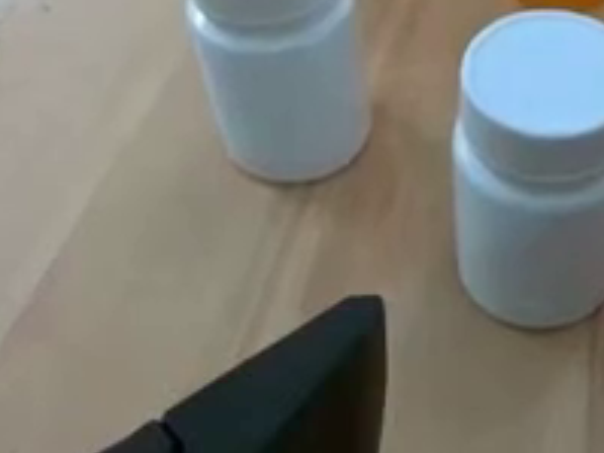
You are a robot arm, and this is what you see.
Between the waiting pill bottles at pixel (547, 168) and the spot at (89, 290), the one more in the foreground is the waiting pill bottles at pixel (547, 168).
